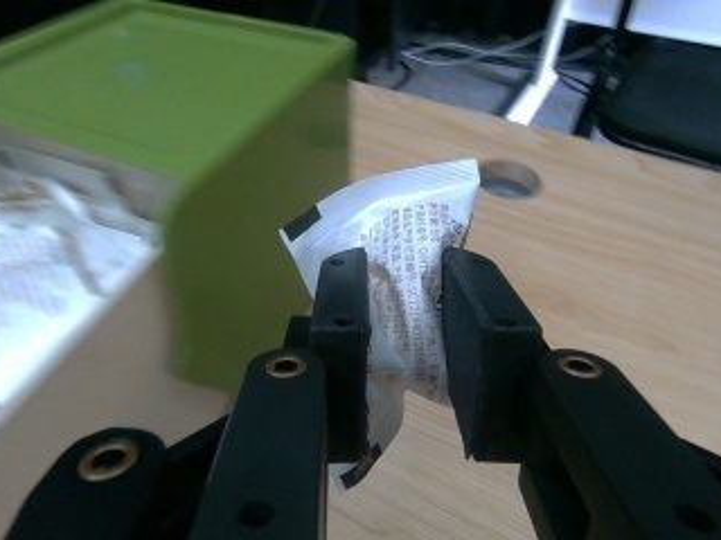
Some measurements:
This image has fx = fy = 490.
Measure how far the spot at pixel (41, 259) and the green lid at (172, 124) are from each other. Measure in metres. Answer in JSON.
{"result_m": 0.063}

Depth of the spot at pixel (325, 329) from the viewer, in metres? Answer in JSON.
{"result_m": 0.074}

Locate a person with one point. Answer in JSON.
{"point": null}

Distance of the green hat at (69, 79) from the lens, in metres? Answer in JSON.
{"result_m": null}

